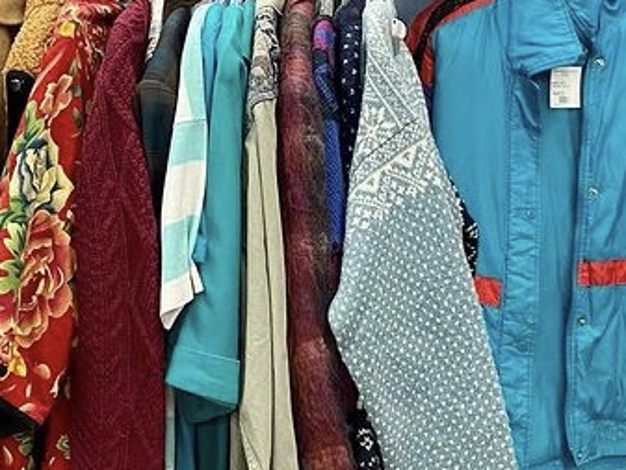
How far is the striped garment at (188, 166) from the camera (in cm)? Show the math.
Edges: (194, 9), (182, 311)
Real span ≈ 33.4 cm
Apparent span = √((194 − 182)² + (311 − 9)²) = 302 px
Focal length ≈ 1370 px
Distance = focal length × real span / apparent span = 1370 × 33.4 / 302 = 151.5 cm
